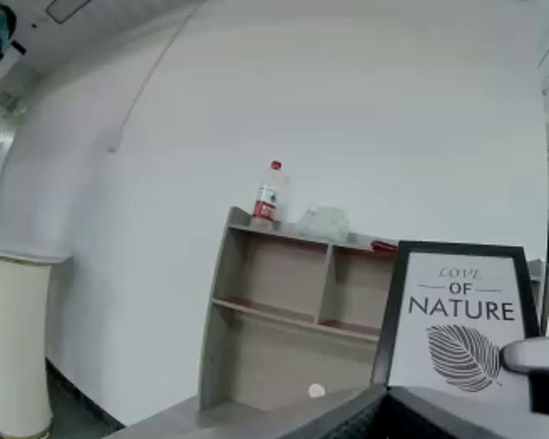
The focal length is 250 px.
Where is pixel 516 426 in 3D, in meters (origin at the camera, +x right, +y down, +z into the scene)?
(0.062, 0.058, 0.033)

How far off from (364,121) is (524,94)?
1.982ft

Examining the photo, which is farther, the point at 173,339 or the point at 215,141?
the point at 215,141

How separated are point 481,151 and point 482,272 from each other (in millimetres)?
496

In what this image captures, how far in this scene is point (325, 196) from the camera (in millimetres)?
532

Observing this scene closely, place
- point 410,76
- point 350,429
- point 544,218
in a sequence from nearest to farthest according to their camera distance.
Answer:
point 350,429 < point 544,218 < point 410,76

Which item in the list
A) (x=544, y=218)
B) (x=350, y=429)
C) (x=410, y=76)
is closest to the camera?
(x=350, y=429)

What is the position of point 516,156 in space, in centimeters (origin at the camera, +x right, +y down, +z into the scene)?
(61.5, -20.5, 46.9)

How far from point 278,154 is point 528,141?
0.70 m

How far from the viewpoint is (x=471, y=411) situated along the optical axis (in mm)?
49

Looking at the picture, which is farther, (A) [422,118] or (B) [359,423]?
(A) [422,118]

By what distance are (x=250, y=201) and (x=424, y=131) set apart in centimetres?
45.3

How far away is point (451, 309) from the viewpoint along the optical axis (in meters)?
0.18

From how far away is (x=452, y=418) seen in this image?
49 mm

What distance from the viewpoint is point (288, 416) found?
0.07 meters

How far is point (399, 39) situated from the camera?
71.5 cm

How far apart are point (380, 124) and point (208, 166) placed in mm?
423

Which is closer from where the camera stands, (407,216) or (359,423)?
(359,423)

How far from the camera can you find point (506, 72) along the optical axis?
58.8 centimetres

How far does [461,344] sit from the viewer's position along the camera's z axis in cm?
15.3

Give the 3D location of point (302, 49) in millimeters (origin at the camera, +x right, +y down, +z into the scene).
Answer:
(51, -541, 767)

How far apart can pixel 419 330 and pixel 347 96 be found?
63.5cm

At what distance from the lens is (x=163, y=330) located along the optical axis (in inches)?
19.68
